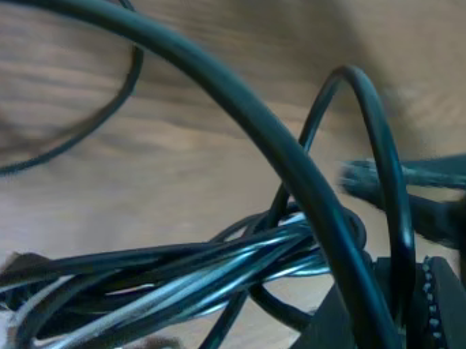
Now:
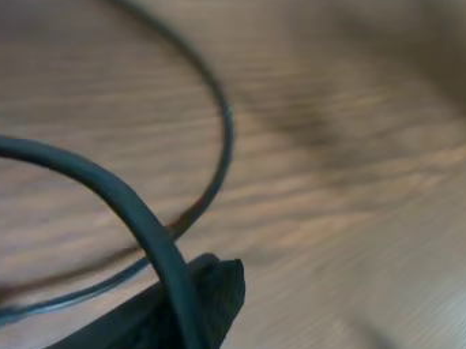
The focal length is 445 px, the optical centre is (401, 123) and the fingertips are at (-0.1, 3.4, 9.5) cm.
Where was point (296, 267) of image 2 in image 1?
[160, 164]
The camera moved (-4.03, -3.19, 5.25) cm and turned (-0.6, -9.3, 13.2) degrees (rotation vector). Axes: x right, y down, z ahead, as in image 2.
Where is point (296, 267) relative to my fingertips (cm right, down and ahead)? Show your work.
Match in image 1: (160, 164)
Lens distortion: small
With the camera's turn undone = (160, 164) rotated by (0.6, 9.3, -13.2) degrees = (260, 199)
Shift in y = 199 - 267 = -68 px
Pixels from centre = 199 - 123 = 76 px
Depth = (focal length * move down - pixels from centre * move ahead) / shift = (445 * (-3.19) - 76 * 5.25) / (-68) = (-1419.55 - 399) / (-68) = -1818.55 / (-68) = 26.7 cm
Right of the camera = (x - centre x) * depth / focal length = (296 - 401) * 26.7 / 445 = -6.3 cm
Down from the camera = (y - centre y) * depth / focal length = (267 - 123) * 26.7 / 445 = 8.6 cm
Offset = (right, down, depth) - fingertips = (-6.3, 8.6, 26.7) - (-0.1, 3.4, 9.5) = (-6.2, 5.2, 17.2) cm
Would closing now pinch that exact spot? no
